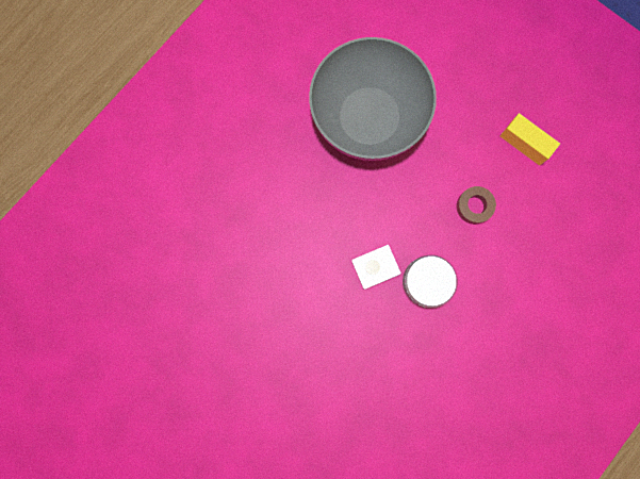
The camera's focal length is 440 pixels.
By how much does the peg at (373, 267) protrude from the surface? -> 1 centimetre
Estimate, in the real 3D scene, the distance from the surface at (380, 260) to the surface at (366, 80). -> 32 centimetres
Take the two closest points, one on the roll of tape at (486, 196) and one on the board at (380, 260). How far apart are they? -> 13 centimetres
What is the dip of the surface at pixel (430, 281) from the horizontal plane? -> 0 deg
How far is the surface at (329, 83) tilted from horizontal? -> 55 deg
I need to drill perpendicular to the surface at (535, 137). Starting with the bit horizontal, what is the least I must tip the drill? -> 90 deg
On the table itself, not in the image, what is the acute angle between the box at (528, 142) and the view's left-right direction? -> 39 deg
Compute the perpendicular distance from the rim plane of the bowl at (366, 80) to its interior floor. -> 7 centimetres
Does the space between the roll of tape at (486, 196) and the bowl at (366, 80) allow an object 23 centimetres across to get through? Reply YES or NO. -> NO
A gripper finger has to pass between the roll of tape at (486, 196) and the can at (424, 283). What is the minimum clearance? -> 8 centimetres
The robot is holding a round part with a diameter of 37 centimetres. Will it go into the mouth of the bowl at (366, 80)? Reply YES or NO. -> NO
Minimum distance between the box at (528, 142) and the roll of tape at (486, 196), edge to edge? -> 10 centimetres
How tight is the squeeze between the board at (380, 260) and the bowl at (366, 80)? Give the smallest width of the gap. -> 14 centimetres
